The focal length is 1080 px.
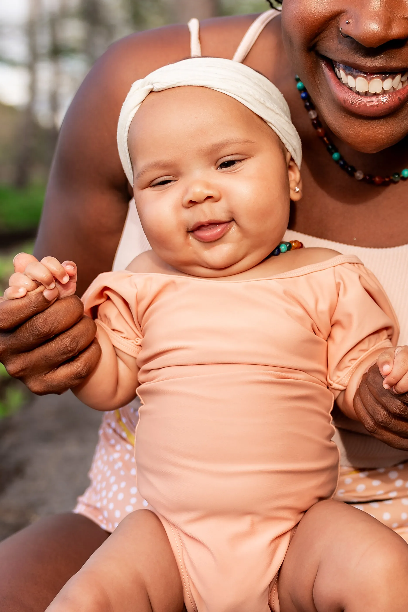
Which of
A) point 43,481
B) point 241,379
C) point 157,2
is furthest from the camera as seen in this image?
point 157,2

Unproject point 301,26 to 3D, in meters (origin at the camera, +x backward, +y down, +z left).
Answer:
(-2.01, -0.52, -0.18)

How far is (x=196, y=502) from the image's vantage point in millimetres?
1826

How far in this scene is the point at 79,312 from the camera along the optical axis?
6.19 ft

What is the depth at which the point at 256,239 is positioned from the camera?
1.96 meters

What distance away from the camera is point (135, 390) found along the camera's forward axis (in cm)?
200

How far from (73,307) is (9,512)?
160 cm

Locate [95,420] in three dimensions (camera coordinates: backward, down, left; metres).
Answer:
(-4.30, 0.45, 0.43)

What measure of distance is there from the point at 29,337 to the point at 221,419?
35cm

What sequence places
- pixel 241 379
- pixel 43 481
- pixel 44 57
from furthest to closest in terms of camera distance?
1. pixel 44 57
2. pixel 43 481
3. pixel 241 379

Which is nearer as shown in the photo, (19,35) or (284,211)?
(284,211)

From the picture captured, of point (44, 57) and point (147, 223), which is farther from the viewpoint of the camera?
point (44, 57)

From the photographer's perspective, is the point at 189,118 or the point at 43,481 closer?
the point at 189,118

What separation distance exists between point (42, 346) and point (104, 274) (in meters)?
0.22

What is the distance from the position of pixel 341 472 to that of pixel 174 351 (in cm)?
50

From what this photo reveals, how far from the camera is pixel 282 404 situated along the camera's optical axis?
1861 mm

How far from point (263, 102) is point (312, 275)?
34 centimetres

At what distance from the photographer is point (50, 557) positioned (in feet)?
6.78

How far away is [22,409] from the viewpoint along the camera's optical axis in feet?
14.8

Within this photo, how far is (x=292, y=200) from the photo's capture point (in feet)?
7.27

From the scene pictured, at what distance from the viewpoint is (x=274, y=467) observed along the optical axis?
1.83 metres

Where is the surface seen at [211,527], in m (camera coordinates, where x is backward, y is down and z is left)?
(-1.83, 0.38, -0.01)

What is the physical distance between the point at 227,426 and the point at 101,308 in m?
0.36
